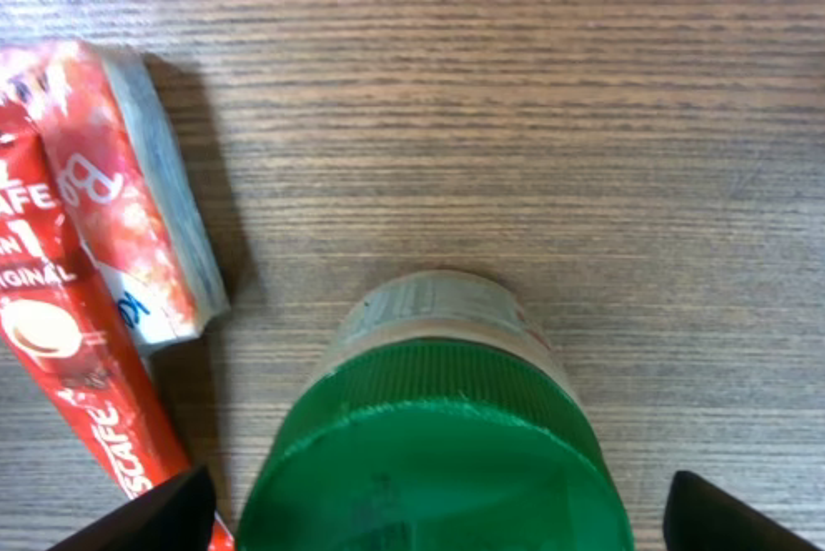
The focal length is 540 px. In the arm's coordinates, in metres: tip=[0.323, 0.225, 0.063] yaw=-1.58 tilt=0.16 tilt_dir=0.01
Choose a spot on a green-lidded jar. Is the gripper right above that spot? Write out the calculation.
Green-lidded jar: at (434, 493)
Going straight down, the gripper lands at: (437, 496)
Offset right in the image ≈ -0.001 m
Offset up in the image ≈ 0.009 m
Image right, in the arm's axes = (cos(yaw), sin(yaw)) = (cos(-1.58), sin(-1.58)) = (-0.009, -1.000)
Image up, in the arm's axes = (-sin(yaw), cos(yaw)) = (1.000, -0.009)
Move = offset right × image right + offset up × image up = -0.001 × (-0.009, -1.000) + 0.009 × (1.000, -0.009) = (0.009, 0.001) m
New position = tip + move = (0.323, 0.225) + (0.009, 0.001) = (0.332, 0.226) m
Length of the move = √(0.009² + 0.001²) = 0.009 m
Lined up (within 0.02 m)? 0.009 < 0.02, so yes
